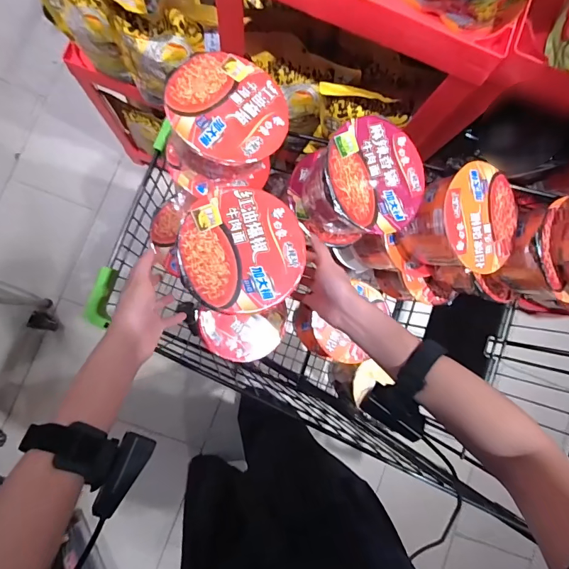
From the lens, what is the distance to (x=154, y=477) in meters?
1.307

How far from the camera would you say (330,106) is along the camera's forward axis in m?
0.638

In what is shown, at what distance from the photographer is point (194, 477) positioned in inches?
46.11

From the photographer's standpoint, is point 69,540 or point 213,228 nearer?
point 213,228

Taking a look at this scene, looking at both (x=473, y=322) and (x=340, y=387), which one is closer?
(x=473, y=322)

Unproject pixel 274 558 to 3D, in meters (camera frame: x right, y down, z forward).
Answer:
(-0.011, 0.280, 0.407)

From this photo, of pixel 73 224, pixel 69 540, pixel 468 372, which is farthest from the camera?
pixel 73 224

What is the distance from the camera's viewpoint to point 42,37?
1.517 metres

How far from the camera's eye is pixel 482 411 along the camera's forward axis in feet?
1.212

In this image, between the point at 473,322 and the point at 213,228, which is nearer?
the point at 213,228

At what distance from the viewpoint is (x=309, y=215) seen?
1.922 ft

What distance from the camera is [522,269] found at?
0.569m

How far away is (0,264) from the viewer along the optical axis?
53.30 inches

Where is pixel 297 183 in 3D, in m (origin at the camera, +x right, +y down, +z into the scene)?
(0.019, -0.148, 0.580)

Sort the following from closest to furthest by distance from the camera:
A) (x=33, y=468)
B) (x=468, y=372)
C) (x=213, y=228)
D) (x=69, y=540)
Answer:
(x=33, y=468), (x=468, y=372), (x=213, y=228), (x=69, y=540)

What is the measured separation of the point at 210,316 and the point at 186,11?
18.65 inches

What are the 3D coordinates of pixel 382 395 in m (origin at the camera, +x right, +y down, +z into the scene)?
(0.106, 0.120, 0.431)

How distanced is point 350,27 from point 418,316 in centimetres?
61.6

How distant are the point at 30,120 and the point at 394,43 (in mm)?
1377

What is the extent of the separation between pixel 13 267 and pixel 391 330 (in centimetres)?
141.5

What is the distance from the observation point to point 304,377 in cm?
95.9

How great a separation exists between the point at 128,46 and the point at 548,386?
0.867m

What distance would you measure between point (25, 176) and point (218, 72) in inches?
47.21
